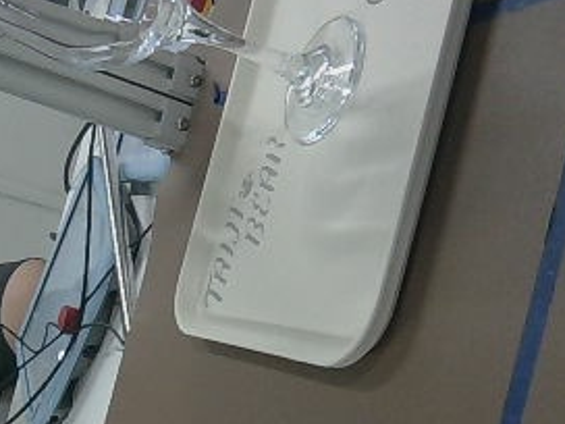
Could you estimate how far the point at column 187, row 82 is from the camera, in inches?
27.2 inches
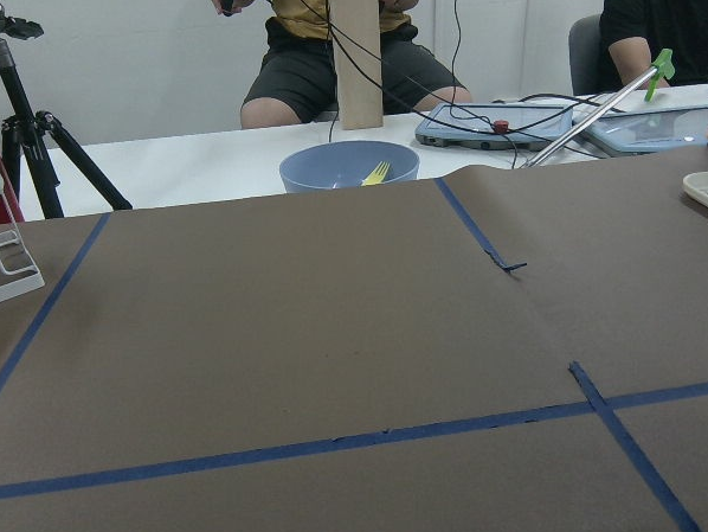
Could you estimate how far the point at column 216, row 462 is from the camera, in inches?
12.7 inches
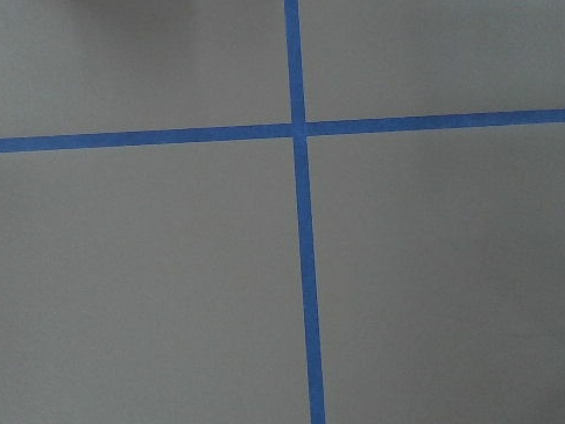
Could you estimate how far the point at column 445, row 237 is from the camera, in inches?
15.0 inches
